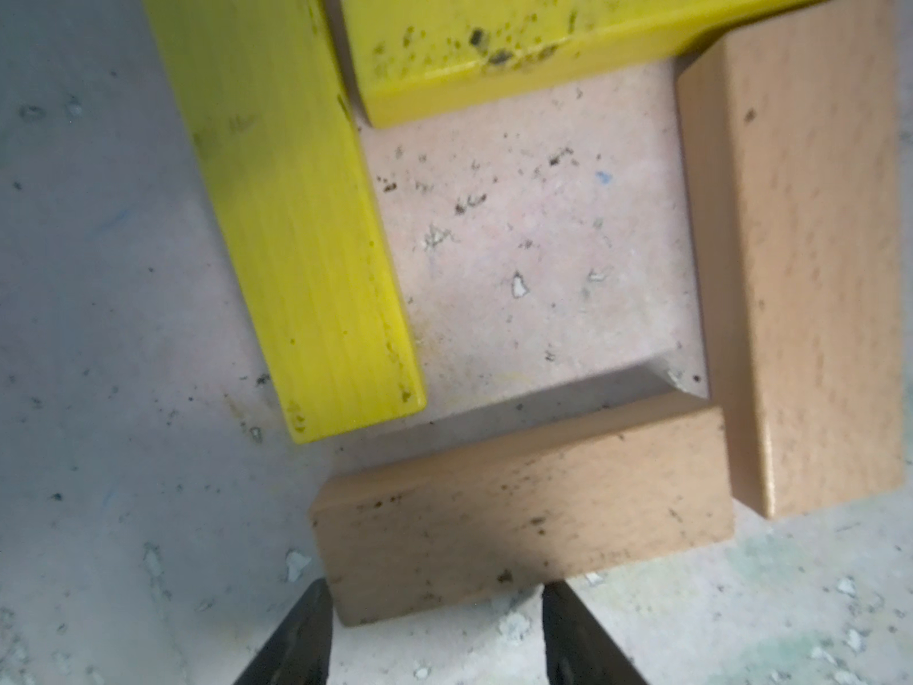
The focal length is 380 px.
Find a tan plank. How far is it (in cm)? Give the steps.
Position in the image: (599, 491)
Edge pixels: (323, 560), (725, 458)
Span in pixels = √((725 - 323)² + (560 - 458)²) = 415 px
Real span ≈ 8.6 cm
Distance from the camera = focal length × real span / span in pixels = 380 × 8.6 / 415 = 7.9 cm
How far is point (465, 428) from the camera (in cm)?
9.1
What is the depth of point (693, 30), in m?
0.07
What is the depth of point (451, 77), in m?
0.07
